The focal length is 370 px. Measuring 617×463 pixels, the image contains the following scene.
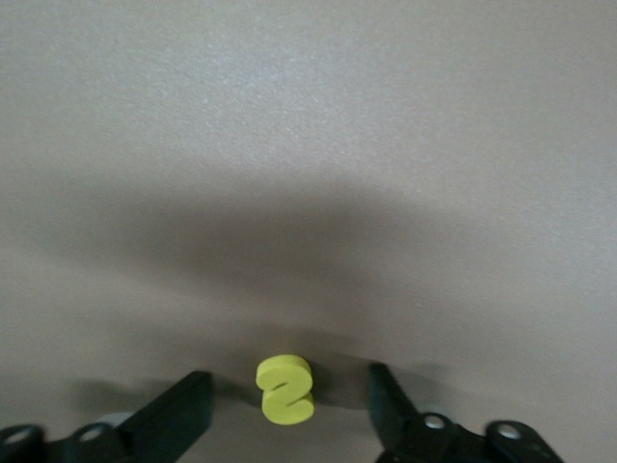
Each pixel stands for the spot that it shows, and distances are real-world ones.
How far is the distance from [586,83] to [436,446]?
130 millimetres

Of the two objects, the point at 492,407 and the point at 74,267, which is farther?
the point at 492,407

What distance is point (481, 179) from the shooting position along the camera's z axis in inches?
5.25

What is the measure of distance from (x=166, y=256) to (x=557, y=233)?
144 millimetres

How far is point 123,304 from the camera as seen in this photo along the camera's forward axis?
0.132 m

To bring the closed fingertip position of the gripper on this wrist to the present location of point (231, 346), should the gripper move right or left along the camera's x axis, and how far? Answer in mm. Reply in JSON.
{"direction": "left", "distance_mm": 19}

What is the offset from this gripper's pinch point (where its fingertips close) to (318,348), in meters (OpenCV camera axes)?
(0.013, -0.020, -0.023)

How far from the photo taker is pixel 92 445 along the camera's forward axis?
0.342 ft

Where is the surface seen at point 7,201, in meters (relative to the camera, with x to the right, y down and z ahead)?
(-0.100, -0.011, 0.122)

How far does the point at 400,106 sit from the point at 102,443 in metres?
0.137

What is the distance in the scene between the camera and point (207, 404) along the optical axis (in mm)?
145

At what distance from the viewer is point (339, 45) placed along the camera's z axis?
121 mm

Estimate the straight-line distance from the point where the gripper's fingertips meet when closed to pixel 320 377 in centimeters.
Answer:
2.6

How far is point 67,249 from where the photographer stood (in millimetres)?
127

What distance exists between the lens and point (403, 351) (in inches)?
5.66

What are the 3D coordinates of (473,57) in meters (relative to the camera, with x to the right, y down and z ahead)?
(0.055, -0.060, 0.125)

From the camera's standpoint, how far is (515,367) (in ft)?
0.489

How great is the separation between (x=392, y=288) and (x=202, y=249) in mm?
70

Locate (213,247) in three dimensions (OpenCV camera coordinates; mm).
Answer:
(-34, 4, 130)

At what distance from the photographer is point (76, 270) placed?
12.8 cm

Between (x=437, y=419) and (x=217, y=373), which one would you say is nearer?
(x=437, y=419)

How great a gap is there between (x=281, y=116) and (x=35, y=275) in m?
0.101

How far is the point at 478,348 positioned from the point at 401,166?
7.8cm

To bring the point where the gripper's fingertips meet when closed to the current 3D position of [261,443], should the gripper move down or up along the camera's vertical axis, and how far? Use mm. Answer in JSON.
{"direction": "down", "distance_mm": 20}

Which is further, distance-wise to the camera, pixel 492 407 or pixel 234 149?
pixel 492 407
